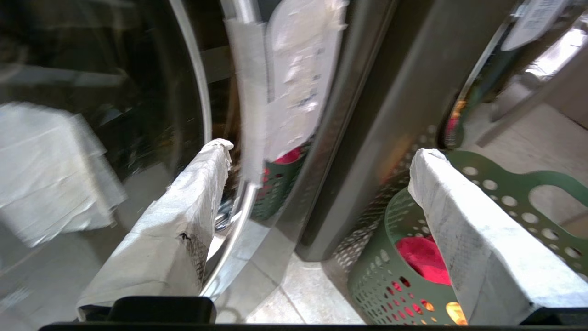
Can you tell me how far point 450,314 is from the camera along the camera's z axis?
0.349 metres

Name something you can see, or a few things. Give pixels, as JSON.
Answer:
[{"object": "basket", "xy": [399, 220]}]

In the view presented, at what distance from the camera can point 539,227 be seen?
493mm

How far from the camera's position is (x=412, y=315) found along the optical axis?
40.4 centimetres

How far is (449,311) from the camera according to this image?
0.348 metres

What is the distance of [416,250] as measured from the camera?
593 millimetres
